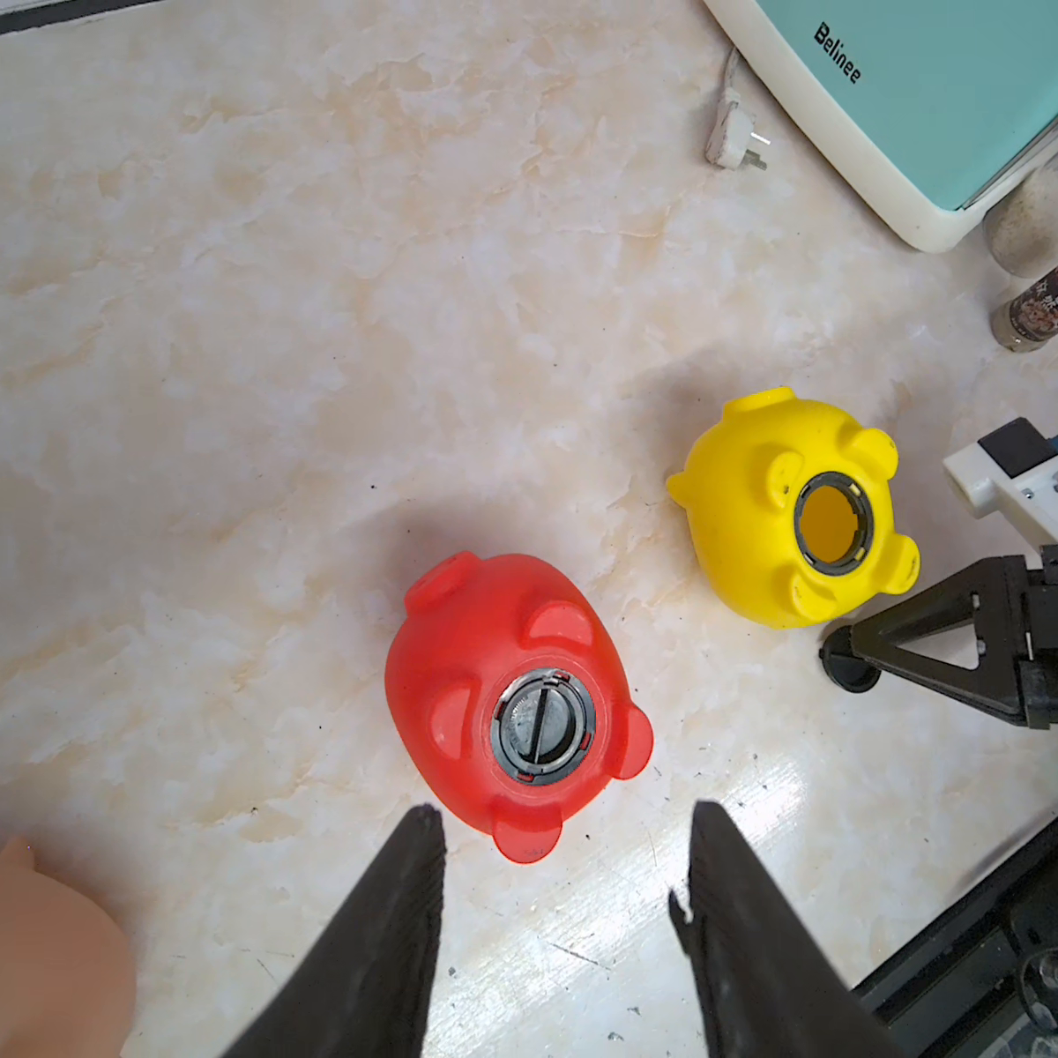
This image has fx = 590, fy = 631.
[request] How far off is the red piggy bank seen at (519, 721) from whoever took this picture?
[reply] 243mm
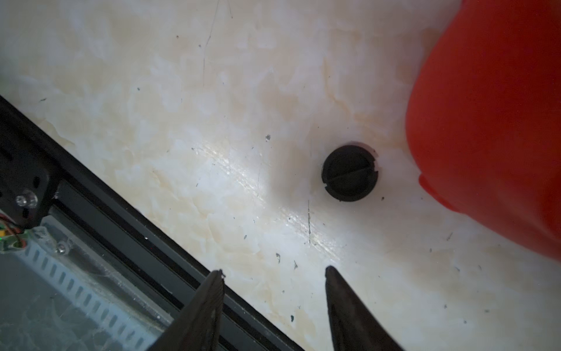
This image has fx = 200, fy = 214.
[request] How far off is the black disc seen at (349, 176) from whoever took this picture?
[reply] 131mm
